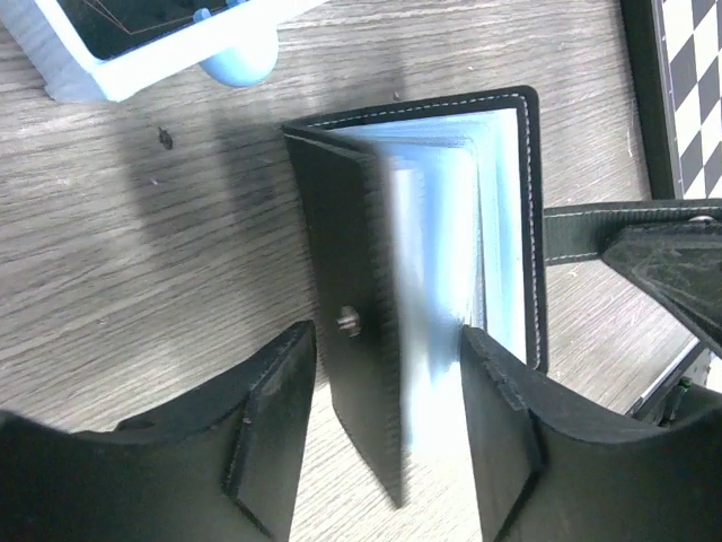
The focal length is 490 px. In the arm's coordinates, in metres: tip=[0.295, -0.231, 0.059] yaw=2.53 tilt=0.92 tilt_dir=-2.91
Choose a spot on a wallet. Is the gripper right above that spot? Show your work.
Wallet: pixel (419, 177)
Where the gripper would land: (383, 332)
Gap right in the image: about -0.006 m, after correcting for the viewing angle (in raw pixels, the point is right of the landing spot)
Gap up in the image: about 0.047 m
Image right, in the arm's axes = (cos(yaw), sin(yaw)) = (cos(2.53), sin(2.53)) = (-0.819, 0.574)
Image up, in the arm's axes = (-sin(yaw), cos(yaw)) = (-0.574, -0.819)
Move = gap right * image right + gap up * image up = -0.006 * (-0.819, 0.574) + 0.047 * (-0.574, -0.819) = (-0.022, -0.042) m
Target = tip + move = (0.295, -0.231) + (-0.022, -0.042) = (0.273, -0.273) m
Length of the move = sqrt((-0.022)^2 + (-0.042)^2) = 0.047 m
Lined up (within 0.02 m)? 0.047 >= 0.02, so no
